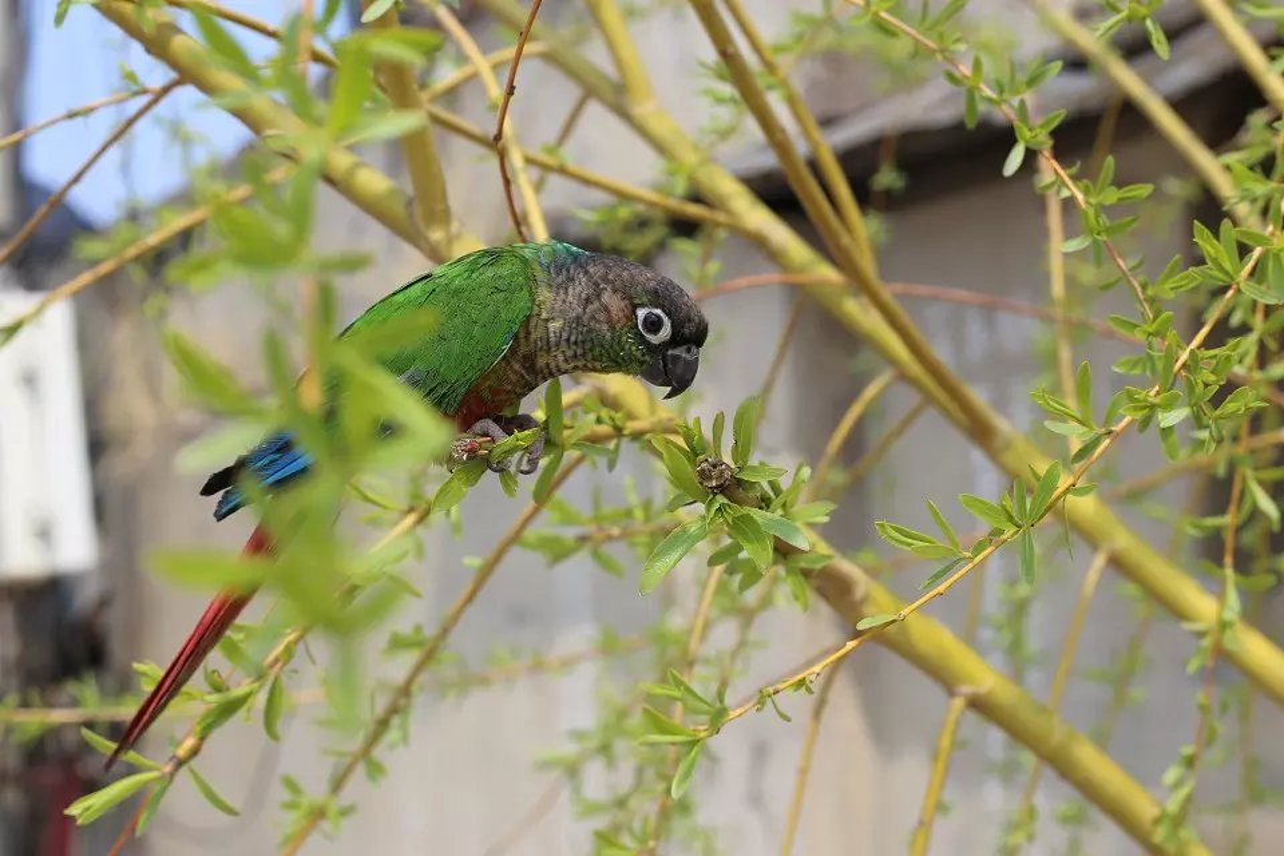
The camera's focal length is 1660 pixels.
the point at (597, 292) depth: 52.3 cm
direct distance the point at (428, 199)–the green parrot located at (476, 375): 5.8 cm
depth reading for the point at (642, 285): 52.2 cm
range the point at (642, 285) to the point at (597, 292): 1.5 cm
depth reading for the point at (561, 335): 52.7 cm
the green parrot located at (476, 375) distance to camera: 51.2 cm
the point at (428, 199) depth: 52.2 cm
